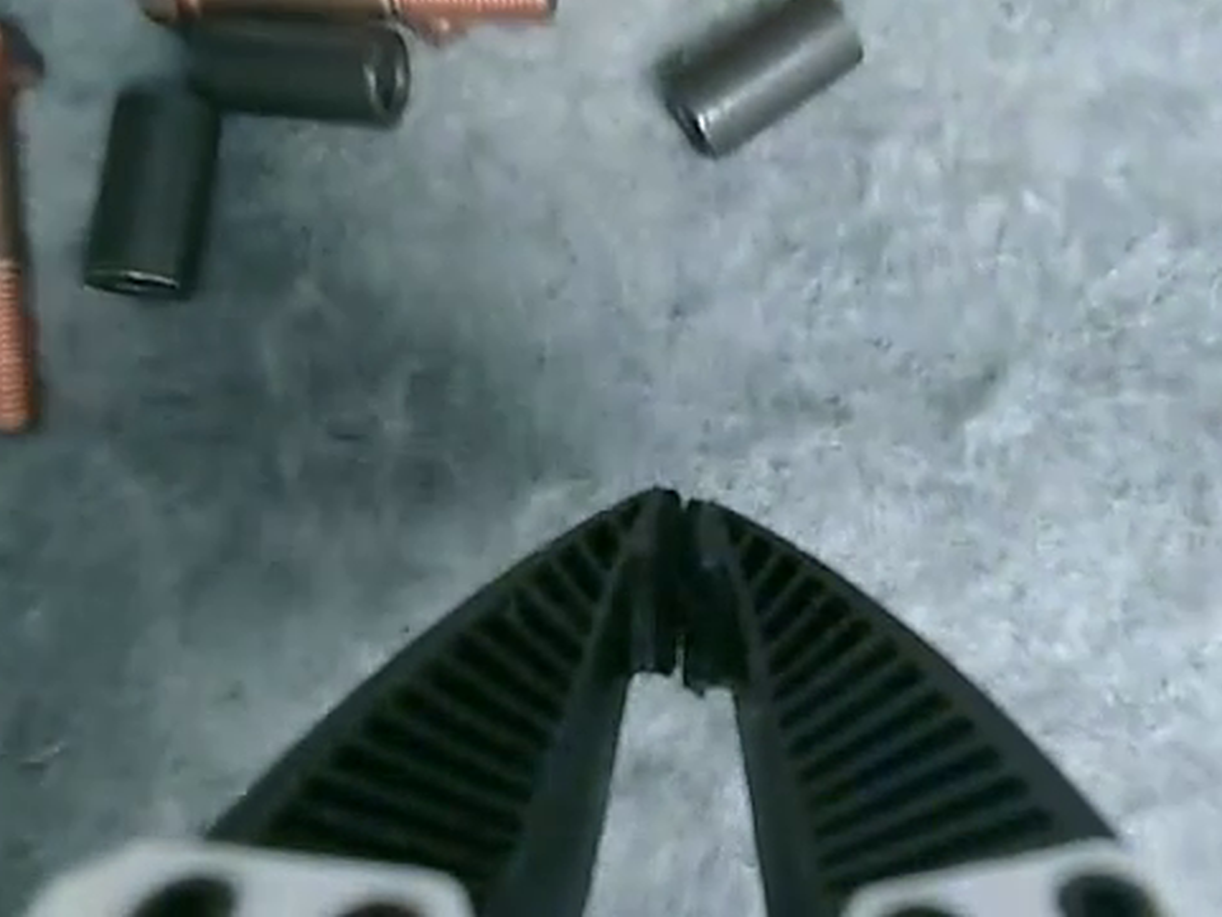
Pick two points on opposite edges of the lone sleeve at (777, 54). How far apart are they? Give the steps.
Actual size: about 3.6 cm
Edge pixels: (672, 119), (845, 13)
Size in the image = sqrt((845 - 672)^2 + (119 - 13)^2) = 203 px
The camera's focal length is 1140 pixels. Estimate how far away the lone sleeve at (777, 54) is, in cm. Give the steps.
Distance from the camera = focal length * actual size / size in the image = 1140 * 3.6 / 203 = 20.2 cm
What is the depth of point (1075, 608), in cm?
19.1
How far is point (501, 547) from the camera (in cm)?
19.2
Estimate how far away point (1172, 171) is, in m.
0.213
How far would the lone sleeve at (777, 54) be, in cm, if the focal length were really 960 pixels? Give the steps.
Distance from the camera = focal length * actual size / size in the image = 960 * 3.6 / 203 = 17.0 cm
